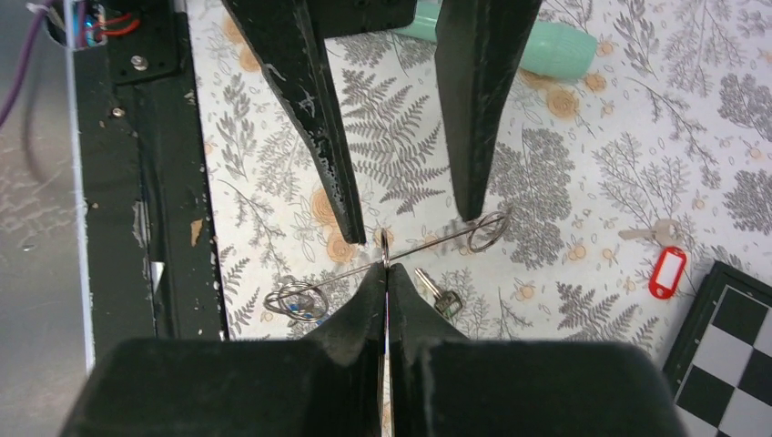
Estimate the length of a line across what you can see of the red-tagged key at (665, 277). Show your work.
True size ≈ 4.8 cm
Opposite edges: (658, 298), (677, 248)
Size in the image = √((677 − 658)² + (298 − 248)²) = 53 px
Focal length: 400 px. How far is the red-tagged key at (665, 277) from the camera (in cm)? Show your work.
Distance from the camera = focal length × true size / size in the image = 400 × 4.8 / 53 = 36.2 cm
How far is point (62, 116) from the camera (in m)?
0.40
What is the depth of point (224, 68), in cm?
39.8
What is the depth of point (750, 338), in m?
0.31
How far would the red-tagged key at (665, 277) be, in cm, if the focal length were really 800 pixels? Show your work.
Distance from the camera = focal length × true size / size in the image = 800 × 4.8 / 53 = 72.5 cm
